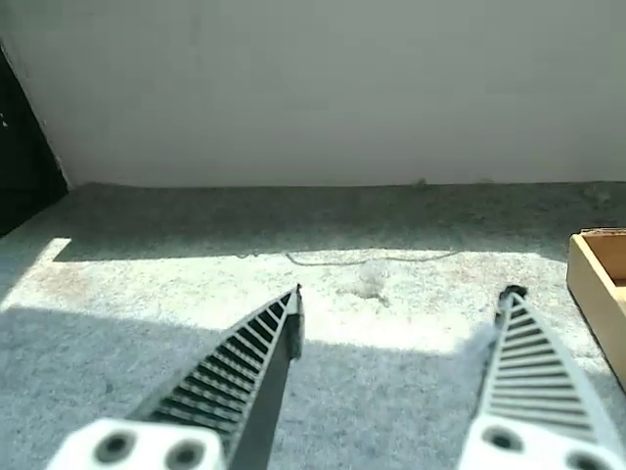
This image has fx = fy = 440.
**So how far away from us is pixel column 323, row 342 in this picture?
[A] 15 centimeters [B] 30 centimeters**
B

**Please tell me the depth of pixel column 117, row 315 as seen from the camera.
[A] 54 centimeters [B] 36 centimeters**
B

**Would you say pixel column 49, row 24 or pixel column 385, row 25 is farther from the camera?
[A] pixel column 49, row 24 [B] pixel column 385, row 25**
A

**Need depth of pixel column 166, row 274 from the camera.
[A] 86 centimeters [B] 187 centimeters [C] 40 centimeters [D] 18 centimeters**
C

